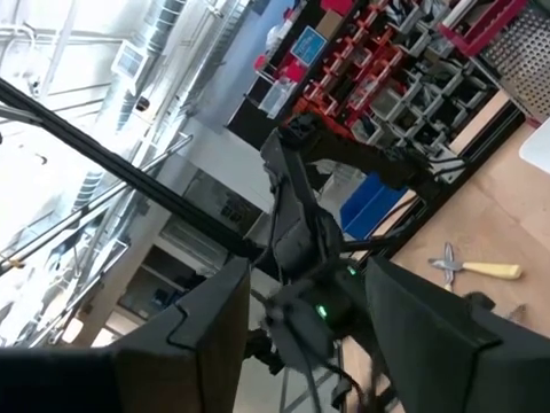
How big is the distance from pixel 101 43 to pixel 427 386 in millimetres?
4371

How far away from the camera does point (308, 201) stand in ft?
1.48

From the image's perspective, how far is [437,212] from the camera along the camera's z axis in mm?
811

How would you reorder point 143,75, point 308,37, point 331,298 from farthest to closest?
1. point 143,75
2. point 308,37
3. point 331,298

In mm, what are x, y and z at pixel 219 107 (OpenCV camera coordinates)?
(-770, -1371, 5134)

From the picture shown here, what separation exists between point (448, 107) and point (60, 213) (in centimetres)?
435.9

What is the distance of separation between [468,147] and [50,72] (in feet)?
11.43

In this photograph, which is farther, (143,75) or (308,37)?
(143,75)

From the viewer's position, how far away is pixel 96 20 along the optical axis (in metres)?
3.42

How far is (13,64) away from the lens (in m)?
2.92

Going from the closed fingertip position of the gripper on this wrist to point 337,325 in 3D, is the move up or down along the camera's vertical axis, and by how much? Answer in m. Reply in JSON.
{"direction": "down", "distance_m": 0.082}

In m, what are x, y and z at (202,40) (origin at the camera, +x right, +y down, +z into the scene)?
(-0.933, -2.121, 4.744)

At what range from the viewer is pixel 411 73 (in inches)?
89.75

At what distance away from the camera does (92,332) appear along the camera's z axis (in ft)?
17.16

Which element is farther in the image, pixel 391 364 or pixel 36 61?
pixel 36 61

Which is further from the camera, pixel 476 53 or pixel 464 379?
pixel 476 53

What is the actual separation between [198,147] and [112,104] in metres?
1.33

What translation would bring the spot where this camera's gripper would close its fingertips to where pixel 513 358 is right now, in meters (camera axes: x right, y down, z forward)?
(0.024, 0.001, -0.058)

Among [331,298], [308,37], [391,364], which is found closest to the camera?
[391,364]

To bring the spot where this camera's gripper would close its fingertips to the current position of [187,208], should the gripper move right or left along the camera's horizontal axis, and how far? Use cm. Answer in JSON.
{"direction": "left", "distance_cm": 21.4}

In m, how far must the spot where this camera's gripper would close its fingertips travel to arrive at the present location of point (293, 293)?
0.25

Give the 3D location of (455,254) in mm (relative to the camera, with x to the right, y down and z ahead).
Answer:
(328, 87, 672)

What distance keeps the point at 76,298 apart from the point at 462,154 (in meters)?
5.55

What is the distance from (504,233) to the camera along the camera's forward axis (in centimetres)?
59.4

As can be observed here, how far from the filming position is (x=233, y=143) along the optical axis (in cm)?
522.2

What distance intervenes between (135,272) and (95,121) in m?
2.23

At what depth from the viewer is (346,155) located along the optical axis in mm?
651
